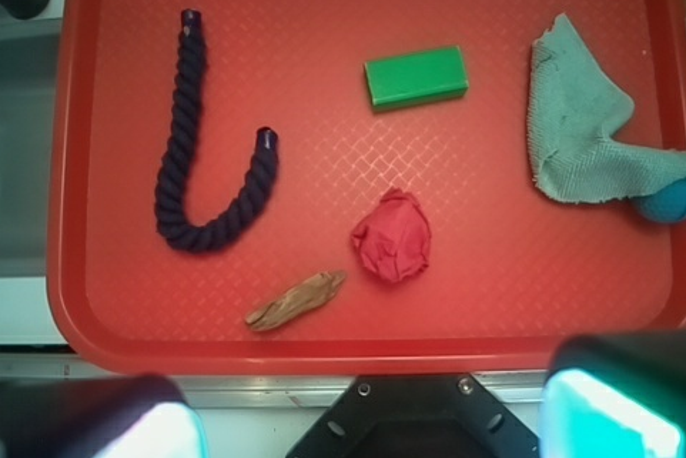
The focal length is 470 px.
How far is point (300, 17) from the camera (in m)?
0.308
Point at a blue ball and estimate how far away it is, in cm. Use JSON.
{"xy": [671, 203], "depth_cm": 27.8}
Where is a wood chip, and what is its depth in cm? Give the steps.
Pixel: (294, 301)
Opposite edges: (252, 330), (344, 273)
Size in the image = √((344 - 252)² + (330 - 273)²) = 108 px
Real size ≈ 6.4 cm
Depth = focal length · real size / size in the image = 470 · 6.4 / 108 = 27.9 cm
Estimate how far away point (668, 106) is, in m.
0.302
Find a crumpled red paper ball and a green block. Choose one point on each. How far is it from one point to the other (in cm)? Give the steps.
Crumpled red paper ball: at (392, 238), depth ≈ 25.7 cm
Green block: at (417, 77), depth ≈ 28.9 cm
Gap across the image ≈ 10.1 cm
Depth gap = 28.9 - 25.7 = 3.2 cm
Straight-line distance = √(gap across the image² + depth gap²) = √(10.1² + 3.2²) = 10.6 cm
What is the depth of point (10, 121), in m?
0.298
